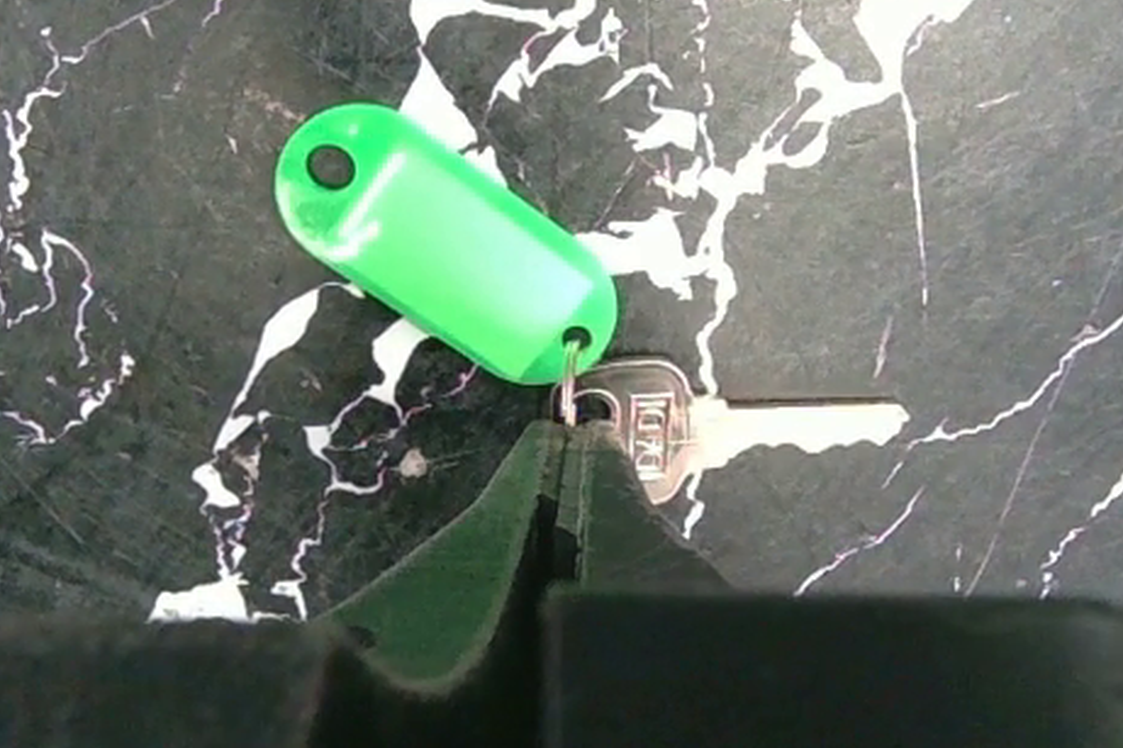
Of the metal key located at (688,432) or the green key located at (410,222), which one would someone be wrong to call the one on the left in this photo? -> the metal key
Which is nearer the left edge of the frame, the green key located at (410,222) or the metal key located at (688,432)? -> the green key
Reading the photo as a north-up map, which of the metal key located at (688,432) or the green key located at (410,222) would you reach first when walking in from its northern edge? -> the green key
